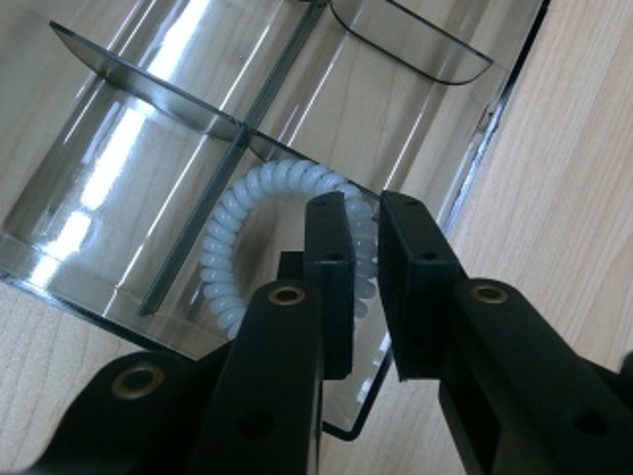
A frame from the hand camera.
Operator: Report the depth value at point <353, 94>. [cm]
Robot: 15.6
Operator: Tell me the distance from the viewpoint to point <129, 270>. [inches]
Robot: 5.6
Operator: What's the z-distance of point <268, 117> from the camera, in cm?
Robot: 15.1
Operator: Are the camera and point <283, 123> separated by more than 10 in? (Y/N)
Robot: N
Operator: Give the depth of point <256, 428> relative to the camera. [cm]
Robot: 5.2
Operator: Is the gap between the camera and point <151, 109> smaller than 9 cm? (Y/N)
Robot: N
